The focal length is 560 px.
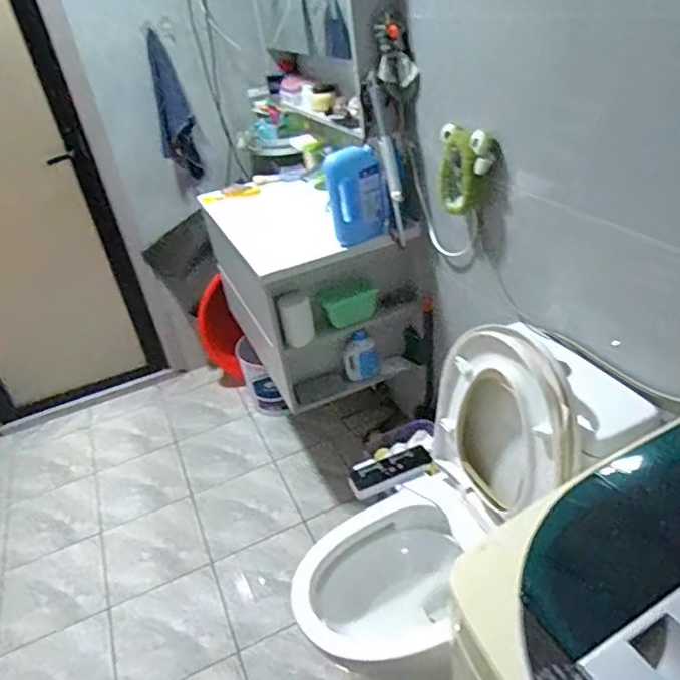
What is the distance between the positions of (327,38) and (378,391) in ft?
3.96

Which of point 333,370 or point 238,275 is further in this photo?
point 238,275

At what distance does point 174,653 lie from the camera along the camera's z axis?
4.661ft

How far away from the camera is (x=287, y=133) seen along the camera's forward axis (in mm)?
1911

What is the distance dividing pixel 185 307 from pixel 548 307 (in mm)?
1610

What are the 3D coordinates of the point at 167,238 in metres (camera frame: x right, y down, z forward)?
(-0.655, -0.388, 2.146)

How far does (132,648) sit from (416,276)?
1222 mm

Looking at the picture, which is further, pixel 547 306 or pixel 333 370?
pixel 333 370

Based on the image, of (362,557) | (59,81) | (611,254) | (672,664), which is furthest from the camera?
(59,81)

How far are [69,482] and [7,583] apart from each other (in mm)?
380

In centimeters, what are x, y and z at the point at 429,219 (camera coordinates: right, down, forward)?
(22.8, -30.7, 143.1)

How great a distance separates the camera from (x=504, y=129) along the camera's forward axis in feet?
3.90

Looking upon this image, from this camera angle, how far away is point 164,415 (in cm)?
219.0

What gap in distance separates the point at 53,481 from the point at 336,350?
1203mm

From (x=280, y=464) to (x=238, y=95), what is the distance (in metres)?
1.25

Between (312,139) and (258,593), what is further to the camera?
(312,139)

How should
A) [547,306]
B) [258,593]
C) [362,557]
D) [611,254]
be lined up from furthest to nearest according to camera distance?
[258,593]
[362,557]
[547,306]
[611,254]

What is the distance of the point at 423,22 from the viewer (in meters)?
1.20

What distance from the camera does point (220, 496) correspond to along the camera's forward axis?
1.85 meters

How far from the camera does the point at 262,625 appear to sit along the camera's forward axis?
145.9 cm

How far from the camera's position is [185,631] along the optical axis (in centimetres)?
145.5

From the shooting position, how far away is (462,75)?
1.22 meters

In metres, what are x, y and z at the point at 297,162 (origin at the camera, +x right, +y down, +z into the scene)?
(-0.145, -0.603, 1.919)
